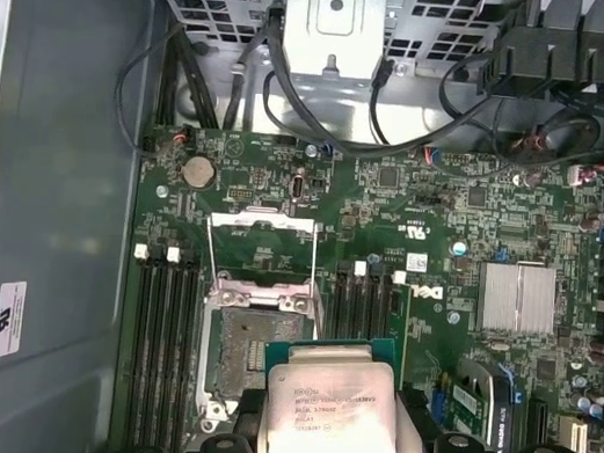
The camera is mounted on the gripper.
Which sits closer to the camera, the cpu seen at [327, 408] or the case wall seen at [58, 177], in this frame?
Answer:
The cpu
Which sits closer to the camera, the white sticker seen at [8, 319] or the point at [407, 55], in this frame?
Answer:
The white sticker seen at [8, 319]
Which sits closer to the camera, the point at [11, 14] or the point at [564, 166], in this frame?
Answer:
The point at [11, 14]
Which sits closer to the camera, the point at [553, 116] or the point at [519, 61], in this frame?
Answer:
The point at [519, 61]
